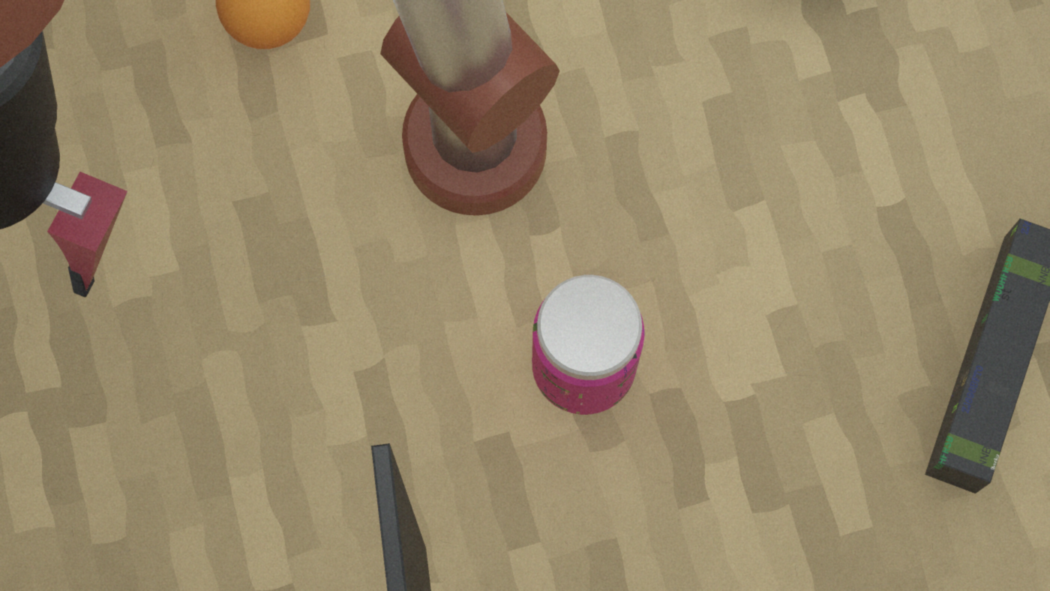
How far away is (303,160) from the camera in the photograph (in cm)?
131.4

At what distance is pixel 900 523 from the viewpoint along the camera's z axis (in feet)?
4.090

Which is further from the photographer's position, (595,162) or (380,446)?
(595,162)

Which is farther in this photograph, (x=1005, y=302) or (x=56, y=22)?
(x=56, y=22)

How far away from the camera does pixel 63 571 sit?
1.236 m

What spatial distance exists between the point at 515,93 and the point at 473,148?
0.158ft

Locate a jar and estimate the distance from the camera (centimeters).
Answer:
(586, 344), 116.5 centimeters

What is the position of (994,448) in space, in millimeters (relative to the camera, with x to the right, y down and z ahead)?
(305, 99, 1216)

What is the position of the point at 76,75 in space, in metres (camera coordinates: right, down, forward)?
(-0.319, -0.157, 1.331)

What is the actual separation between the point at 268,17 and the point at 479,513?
368mm

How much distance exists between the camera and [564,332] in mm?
1167

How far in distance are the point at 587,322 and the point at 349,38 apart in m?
0.310

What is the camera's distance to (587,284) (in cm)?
117.5

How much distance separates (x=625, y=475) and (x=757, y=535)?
96 mm

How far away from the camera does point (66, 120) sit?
4.336 ft

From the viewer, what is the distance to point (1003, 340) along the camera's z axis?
1.236 meters

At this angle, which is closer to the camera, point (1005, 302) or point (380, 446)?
point (380, 446)

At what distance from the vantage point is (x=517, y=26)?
115.0 centimetres
